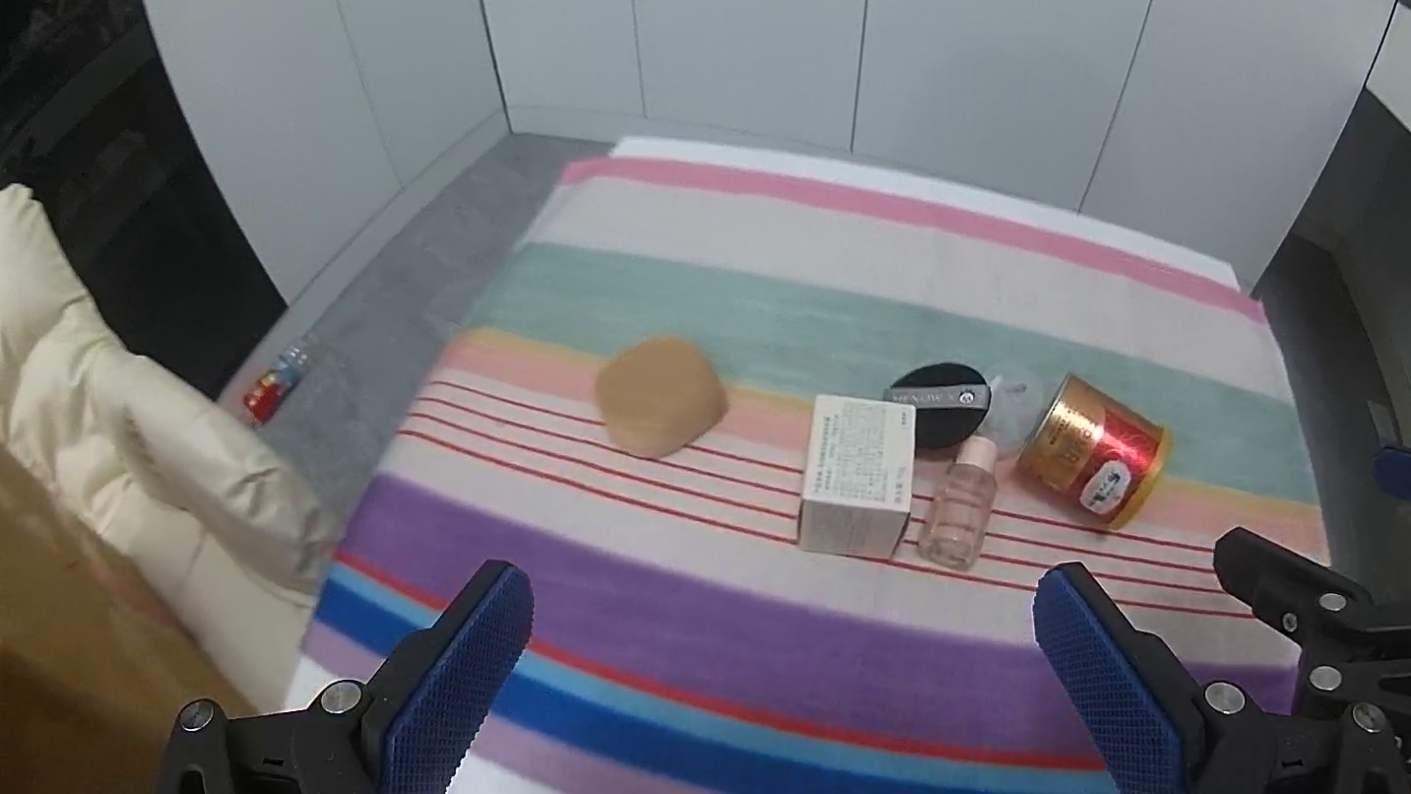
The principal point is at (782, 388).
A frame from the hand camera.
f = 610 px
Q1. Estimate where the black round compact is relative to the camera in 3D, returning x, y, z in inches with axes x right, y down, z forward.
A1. [3.2, 0.0, 11.4]

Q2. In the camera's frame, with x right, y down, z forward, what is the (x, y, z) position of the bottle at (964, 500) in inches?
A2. [3.2, 1.9, 10.2]

